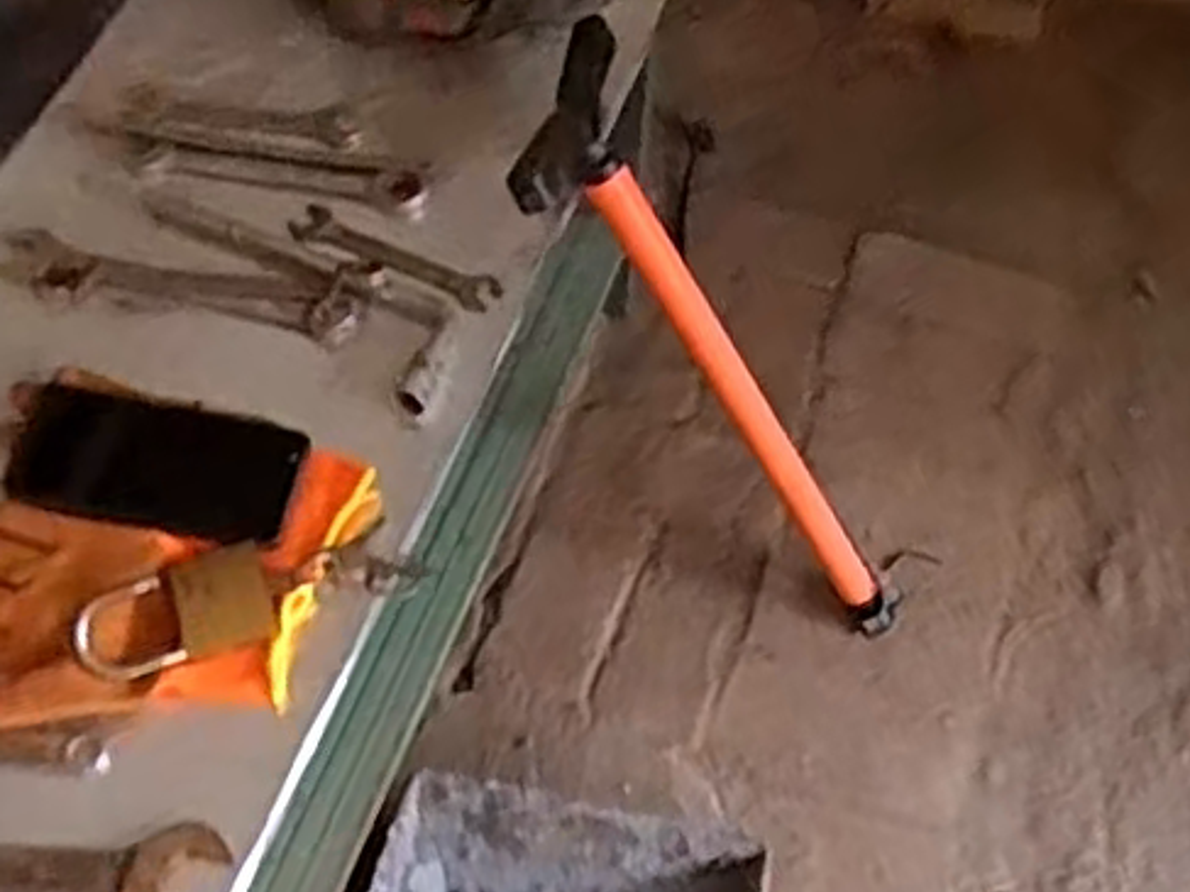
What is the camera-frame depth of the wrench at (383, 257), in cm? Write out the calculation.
Opposite edges: (297, 220), (497, 300)
Real size across the view ≈ 14.9 cm
Apparent size = √((497 - 297)² + (300 - 220)²) = 215 px
Focal length ≈ 1400 px
Distance from the camera = focal length × real size / apparent size = 1400 × 14.9 / 215 = 97.0 cm
